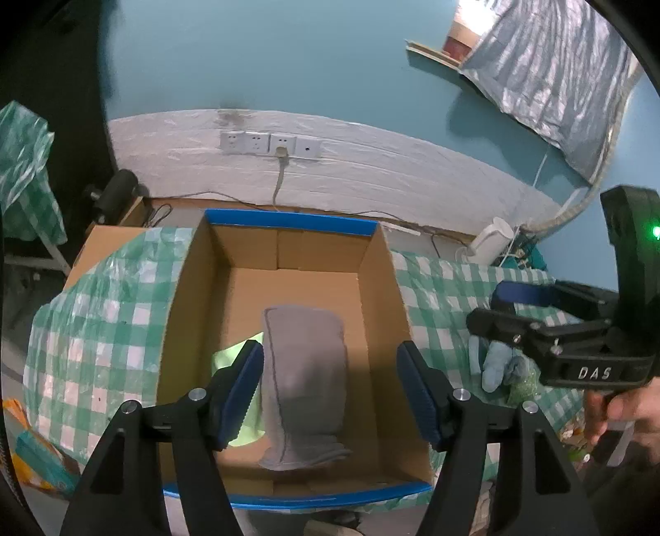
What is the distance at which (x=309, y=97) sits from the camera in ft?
2.038

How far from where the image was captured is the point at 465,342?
377mm

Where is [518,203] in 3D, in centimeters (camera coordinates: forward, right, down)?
(92.3, 91.1, -35.7)

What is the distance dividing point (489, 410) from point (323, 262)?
12.77 inches

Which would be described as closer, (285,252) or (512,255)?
(285,252)

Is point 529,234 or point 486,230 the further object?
point 529,234

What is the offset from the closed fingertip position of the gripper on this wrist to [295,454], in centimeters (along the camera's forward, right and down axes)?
(6.0, -3.0, 12.7)

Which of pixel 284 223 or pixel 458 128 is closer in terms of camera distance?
pixel 284 223

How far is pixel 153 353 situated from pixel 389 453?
32.5cm

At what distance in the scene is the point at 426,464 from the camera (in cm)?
16.3

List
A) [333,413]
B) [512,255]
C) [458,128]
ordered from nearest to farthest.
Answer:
[333,413], [458,128], [512,255]

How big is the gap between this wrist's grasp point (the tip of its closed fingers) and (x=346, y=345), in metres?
0.211

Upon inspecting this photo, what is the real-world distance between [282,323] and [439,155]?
0.828m

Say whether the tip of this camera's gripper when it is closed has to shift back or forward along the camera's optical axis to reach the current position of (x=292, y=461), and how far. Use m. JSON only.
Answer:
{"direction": "forward", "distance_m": 0.054}

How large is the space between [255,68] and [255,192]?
1.571ft

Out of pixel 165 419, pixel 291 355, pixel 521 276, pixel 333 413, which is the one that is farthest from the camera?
pixel 521 276

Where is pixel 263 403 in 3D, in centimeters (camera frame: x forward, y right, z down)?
(23.5, -6.7, 13.1)

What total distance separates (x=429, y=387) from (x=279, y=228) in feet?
0.907

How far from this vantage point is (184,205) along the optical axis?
90.2 centimetres

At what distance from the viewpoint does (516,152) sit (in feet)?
2.324

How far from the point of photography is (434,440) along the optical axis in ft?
0.209

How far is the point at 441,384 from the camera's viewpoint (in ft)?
0.263

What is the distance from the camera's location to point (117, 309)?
0.284 m

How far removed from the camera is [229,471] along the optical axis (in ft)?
0.680

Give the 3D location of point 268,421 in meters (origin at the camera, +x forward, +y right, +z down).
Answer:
(0.219, -0.060, 0.143)

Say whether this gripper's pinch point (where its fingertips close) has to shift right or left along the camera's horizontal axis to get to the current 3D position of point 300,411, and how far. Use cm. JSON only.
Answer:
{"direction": "left", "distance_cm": 2.7}

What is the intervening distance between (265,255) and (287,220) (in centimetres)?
7.3
